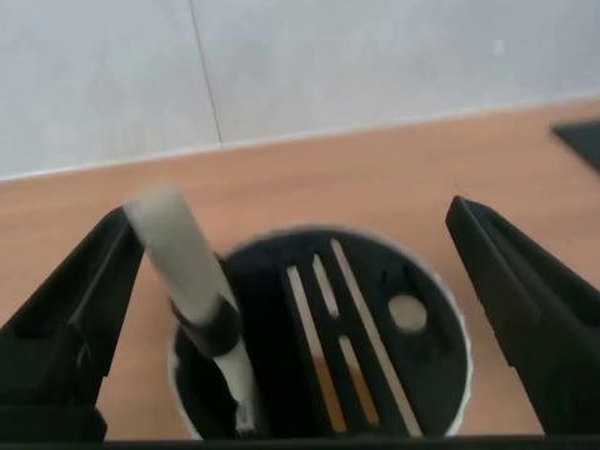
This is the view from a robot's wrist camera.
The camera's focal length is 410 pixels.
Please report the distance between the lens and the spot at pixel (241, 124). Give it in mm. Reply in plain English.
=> The depth is 661 mm.
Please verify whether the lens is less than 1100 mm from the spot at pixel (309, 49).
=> Yes.
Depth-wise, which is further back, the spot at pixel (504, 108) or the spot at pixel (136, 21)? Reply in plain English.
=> the spot at pixel (504, 108)
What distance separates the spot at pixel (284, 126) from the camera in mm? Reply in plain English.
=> 676 mm, roughly.
